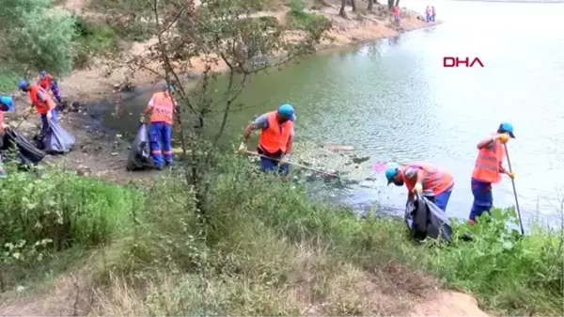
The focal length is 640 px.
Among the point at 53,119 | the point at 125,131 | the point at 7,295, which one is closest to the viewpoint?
the point at 7,295

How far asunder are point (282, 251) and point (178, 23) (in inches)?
72.5

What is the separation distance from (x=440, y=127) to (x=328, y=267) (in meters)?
11.3

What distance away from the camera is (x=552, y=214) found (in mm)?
9625

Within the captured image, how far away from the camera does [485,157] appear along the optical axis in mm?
8406

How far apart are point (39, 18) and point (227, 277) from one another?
1359 cm

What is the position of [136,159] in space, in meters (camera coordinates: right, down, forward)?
(-2.54, 0.02, 11.11)

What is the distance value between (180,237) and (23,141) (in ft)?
20.9

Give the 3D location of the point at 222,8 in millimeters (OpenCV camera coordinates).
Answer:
(-433, -1083, 4609)

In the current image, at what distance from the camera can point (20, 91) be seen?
1606 cm

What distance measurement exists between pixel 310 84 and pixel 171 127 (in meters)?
10.8

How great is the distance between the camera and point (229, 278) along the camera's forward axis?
13.4ft

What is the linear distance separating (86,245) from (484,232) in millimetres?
3708

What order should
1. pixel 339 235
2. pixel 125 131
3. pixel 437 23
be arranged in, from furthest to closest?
pixel 437 23 → pixel 125 131 → pixel 339 235

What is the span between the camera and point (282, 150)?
364 inches

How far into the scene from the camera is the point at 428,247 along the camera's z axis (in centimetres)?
643

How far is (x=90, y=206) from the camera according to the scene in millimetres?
5645

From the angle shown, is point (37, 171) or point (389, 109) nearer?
point (37, 171)

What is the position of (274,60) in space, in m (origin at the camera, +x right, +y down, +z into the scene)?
(-0.08, -0.93, 6.07)

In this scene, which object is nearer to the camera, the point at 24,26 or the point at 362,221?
the point at 362,221

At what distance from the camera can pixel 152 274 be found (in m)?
4.29

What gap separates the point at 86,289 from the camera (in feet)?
14.1

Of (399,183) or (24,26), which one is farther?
(24,26)
